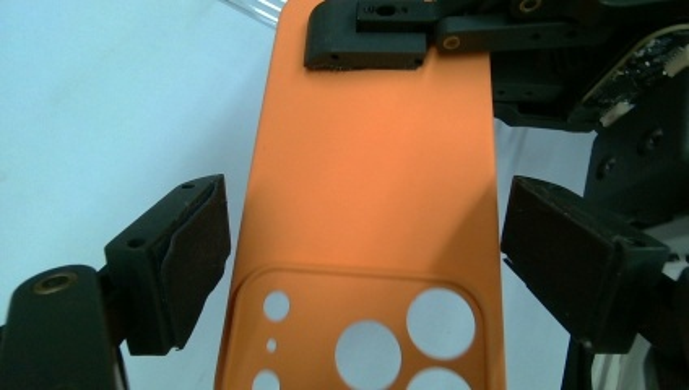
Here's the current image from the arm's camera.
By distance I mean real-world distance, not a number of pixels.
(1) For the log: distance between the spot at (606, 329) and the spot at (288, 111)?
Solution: 3.3 in
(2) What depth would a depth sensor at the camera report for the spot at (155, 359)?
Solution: 7.3 in
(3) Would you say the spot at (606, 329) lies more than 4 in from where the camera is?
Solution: Nope
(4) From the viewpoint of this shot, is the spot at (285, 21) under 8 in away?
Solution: Yep
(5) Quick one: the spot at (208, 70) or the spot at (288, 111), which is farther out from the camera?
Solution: The spot at (208, 70)
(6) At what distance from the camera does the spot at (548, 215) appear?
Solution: 2.9 in
